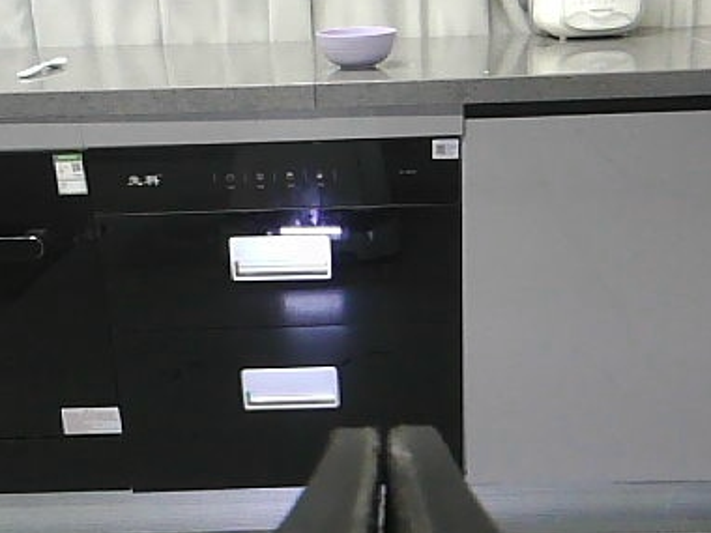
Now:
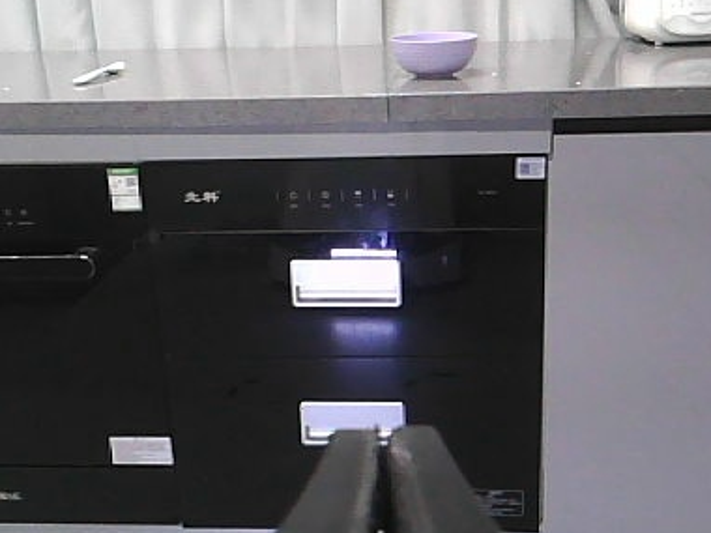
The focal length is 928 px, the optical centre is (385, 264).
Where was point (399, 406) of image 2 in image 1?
[332, 371]
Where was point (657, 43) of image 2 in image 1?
[562, 38]
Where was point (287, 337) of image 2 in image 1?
[227, 310]
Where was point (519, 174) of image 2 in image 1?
[435, 155]
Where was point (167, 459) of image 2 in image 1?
[116, 428]
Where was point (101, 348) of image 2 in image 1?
[51, 325]
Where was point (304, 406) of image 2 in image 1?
[244, 374]
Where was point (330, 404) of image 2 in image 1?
[269, 371]
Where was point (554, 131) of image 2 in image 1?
[465, 116]
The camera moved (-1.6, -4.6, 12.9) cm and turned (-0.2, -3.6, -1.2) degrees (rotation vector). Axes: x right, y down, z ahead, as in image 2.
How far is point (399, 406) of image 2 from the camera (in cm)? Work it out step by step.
Match in image 1: (332, 371)
Lens distortion: small
Without the rotation = (332, 371) rotated by (0.2, 3.6, 1.2) degrees = (388, 367)
Shift in y = 367 - 406 = -39 px
Pixels from centre = 367 - 264 = 103 px
Depth = (focal length * move down - pixels from centre * move ahead) / shift = (928 * (-4.6) - 103 * 12.9) / (-39) = (-4268.8 - 1328.7) / (-39) = -5597.5 / (-39) = 143.5 cm
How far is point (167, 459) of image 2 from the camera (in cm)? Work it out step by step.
Match in image 1: (116, 428)
Lens distortion: small
Without the rotation = (116, 428) rotated by (0.2, 3.6, 1.2) degrees = (175, 417)
Shift in y = 417 - 459 = -42 px
Pixels from centre = 417 - 264 = 153 px
Depth = (focal length * move down - pixels from centre * move ahead) / shift = (928 * (-4.6) - 153 * 12.9) / (-42) = (-4268.8 - 1973.7) / (-42) = -6242.5 / (-42) = 148.6 cm
